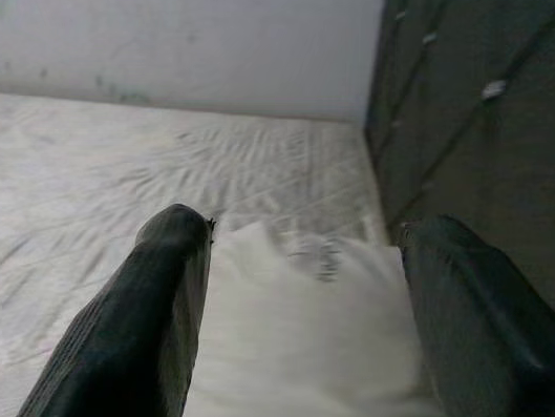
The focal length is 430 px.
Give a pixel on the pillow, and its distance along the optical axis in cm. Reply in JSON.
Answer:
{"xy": [301, 350], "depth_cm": 36.8}

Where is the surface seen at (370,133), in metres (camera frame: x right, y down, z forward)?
(0.235, -0.188, 1.072)

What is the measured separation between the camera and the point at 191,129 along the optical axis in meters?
1.156

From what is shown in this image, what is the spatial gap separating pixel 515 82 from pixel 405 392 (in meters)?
0.281

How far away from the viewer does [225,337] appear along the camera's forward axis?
39.2 centimetres

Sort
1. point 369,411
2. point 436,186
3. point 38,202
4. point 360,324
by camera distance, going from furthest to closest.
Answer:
point 38,202 > point 436,186 > point 360,324 > point 369,411

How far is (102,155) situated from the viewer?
1002 mm

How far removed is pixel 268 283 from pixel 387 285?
0.132 metres

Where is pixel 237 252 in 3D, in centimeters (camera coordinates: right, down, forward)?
(-5.2, 5.7, 54.8)

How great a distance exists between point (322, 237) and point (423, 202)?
0.552 feet

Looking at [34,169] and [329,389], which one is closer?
[329,389]

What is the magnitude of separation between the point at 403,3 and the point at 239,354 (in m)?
0.763

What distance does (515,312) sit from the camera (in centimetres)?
6.5

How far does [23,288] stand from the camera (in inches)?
24.92

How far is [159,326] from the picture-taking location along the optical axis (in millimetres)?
62

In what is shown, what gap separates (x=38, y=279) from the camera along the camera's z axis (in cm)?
65.0

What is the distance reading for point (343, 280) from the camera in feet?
1.504

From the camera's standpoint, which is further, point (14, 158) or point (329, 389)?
point (14, 158)
